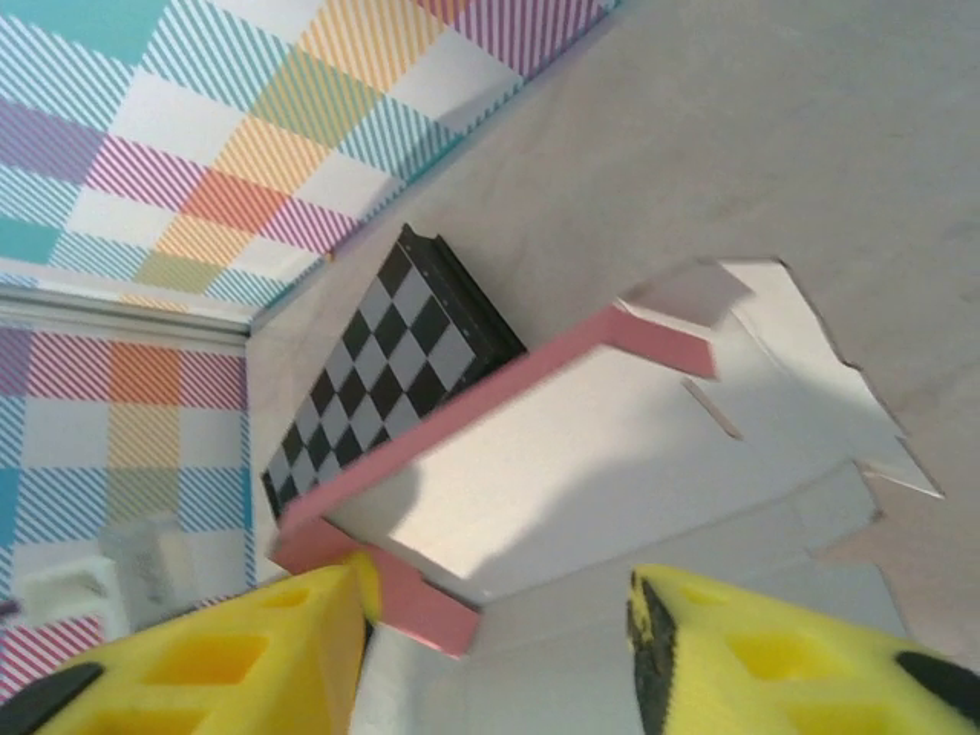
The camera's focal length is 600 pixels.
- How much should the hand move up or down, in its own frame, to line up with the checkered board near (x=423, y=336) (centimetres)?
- Move 12.9 centimetres down.
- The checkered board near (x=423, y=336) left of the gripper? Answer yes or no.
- yes
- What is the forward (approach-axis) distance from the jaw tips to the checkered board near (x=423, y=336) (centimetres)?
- Estimated 40.5 centimetres.
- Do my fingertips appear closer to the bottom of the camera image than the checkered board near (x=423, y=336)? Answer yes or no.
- Yes.
